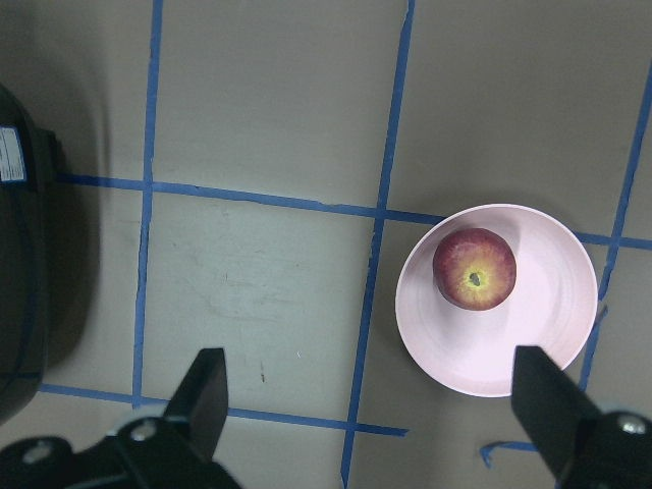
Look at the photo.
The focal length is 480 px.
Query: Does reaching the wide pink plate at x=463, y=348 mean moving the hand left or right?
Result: Right.
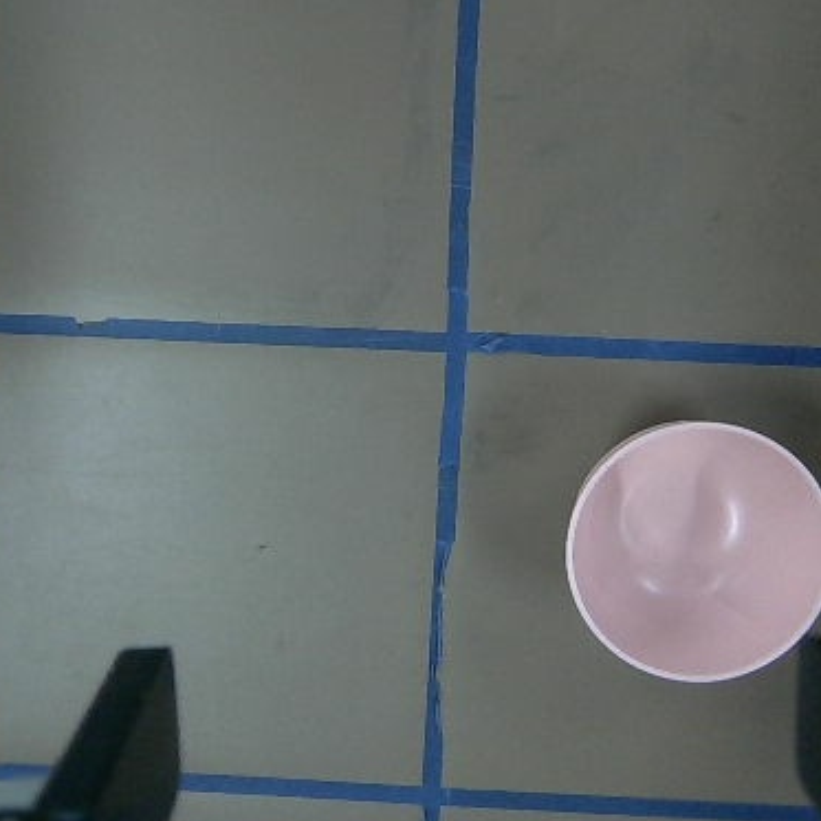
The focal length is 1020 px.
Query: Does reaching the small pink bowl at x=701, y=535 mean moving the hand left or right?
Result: Right.
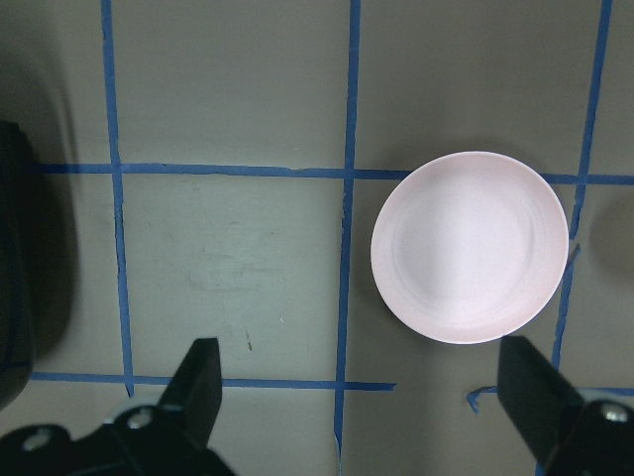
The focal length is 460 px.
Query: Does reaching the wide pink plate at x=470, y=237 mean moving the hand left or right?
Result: Right.
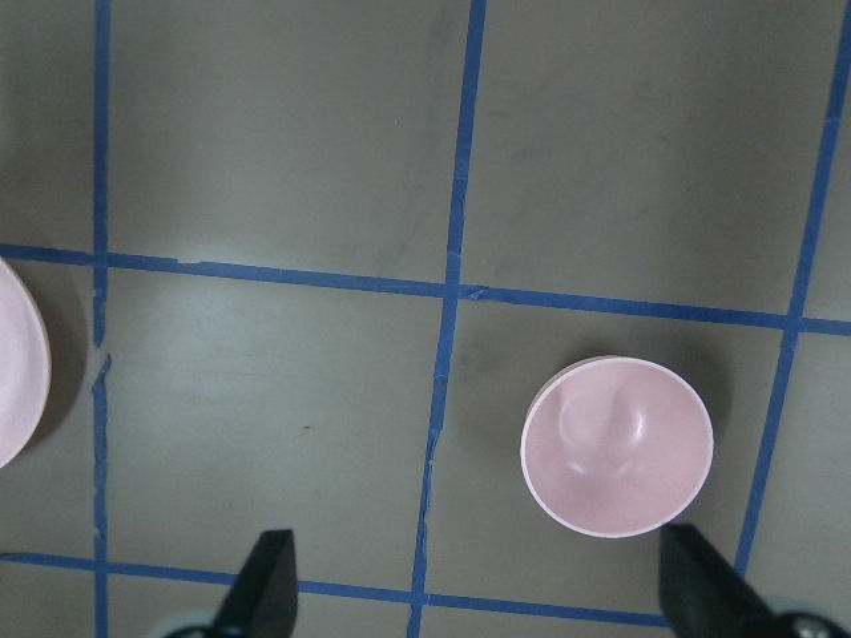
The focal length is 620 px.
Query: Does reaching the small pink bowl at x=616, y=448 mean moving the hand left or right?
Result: Right.
